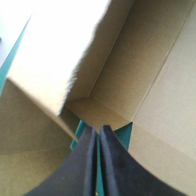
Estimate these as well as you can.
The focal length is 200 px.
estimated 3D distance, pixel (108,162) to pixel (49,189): 27 mm.
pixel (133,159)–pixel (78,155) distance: 23 mm.
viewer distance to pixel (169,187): 63 mm.
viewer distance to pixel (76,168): 76 mm.
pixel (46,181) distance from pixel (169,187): 38 mm.
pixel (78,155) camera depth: 86 mm.
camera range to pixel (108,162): 82 mm.
